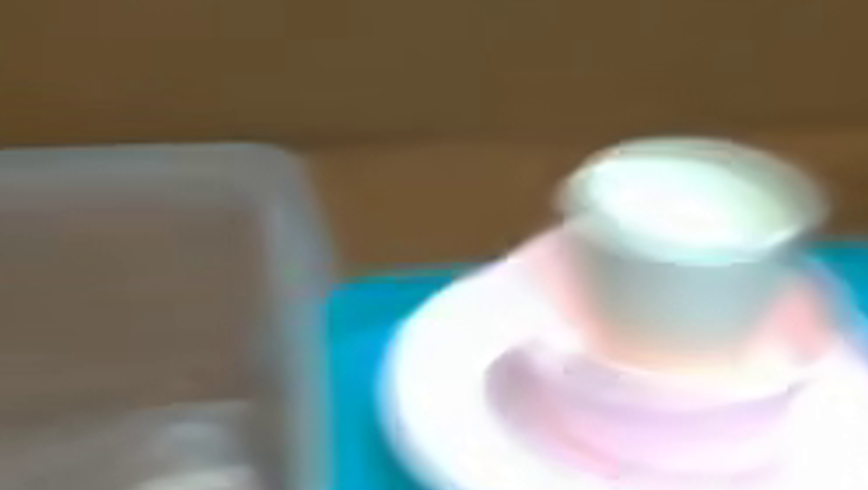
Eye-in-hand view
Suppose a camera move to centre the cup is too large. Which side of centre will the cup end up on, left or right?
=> Left.
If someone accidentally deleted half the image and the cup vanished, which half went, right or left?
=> Right.
